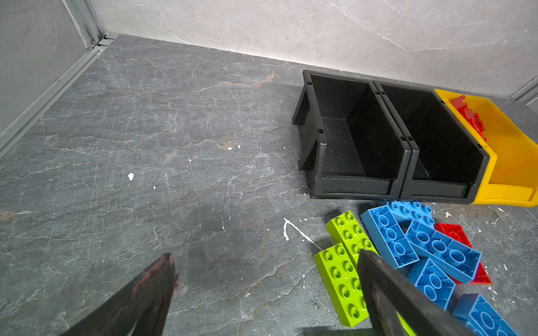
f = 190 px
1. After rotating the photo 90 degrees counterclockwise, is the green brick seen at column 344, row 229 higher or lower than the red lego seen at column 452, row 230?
lower
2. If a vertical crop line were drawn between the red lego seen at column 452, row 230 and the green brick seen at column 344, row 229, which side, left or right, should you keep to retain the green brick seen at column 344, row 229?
left
